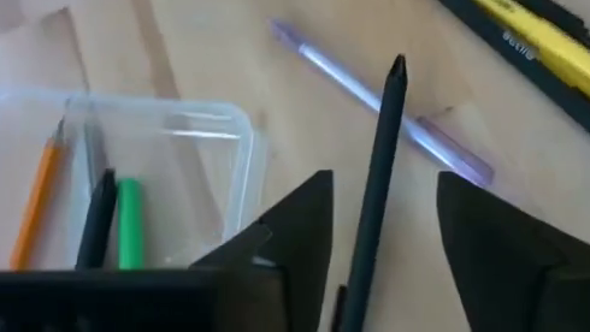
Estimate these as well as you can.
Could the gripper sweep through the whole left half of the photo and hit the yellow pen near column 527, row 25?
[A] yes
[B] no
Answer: [B] no
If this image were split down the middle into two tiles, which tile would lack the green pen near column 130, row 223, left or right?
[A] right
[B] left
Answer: [A] right
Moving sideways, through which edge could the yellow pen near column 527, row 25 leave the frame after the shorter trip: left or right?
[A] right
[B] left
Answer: [A] right
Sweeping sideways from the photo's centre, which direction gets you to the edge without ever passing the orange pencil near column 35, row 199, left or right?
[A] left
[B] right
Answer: [B] right
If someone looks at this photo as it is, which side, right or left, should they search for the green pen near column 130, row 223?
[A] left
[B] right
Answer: [A] left
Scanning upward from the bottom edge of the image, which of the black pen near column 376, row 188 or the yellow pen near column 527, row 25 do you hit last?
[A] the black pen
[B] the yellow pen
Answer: [B] the yellow pen
